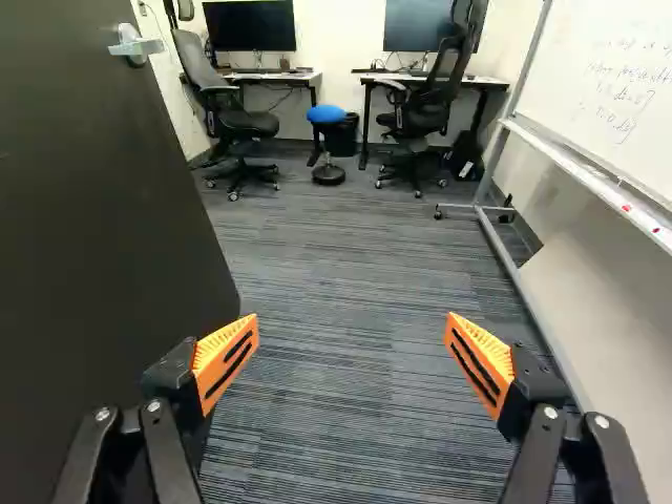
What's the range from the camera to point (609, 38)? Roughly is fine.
~0.8 meters

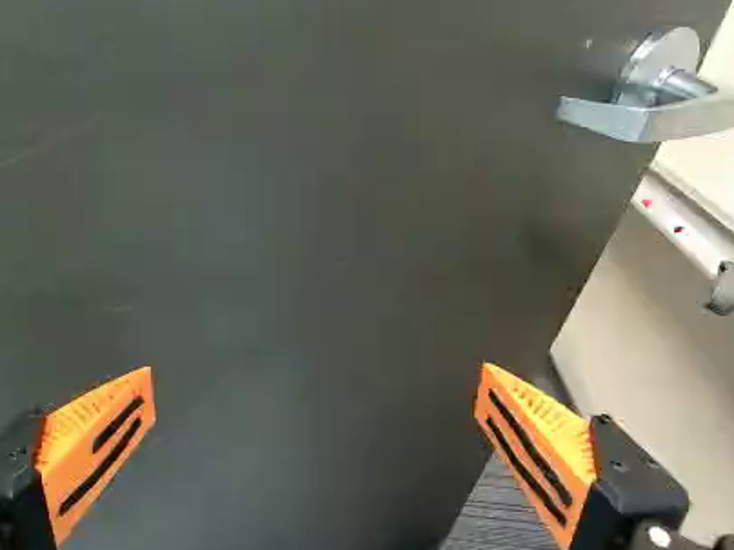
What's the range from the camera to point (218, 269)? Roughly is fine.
~0.3 meters

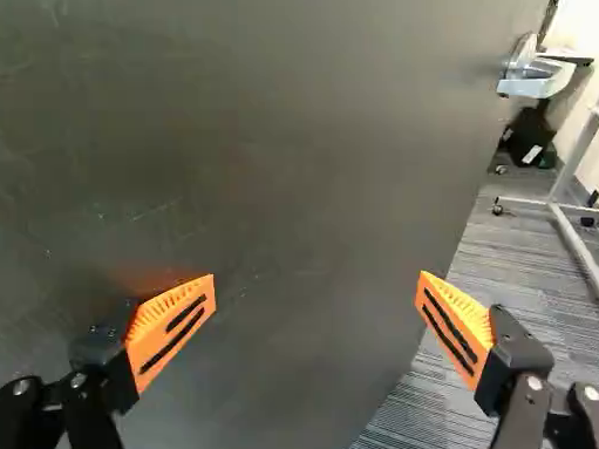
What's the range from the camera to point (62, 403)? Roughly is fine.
~0.1 meters

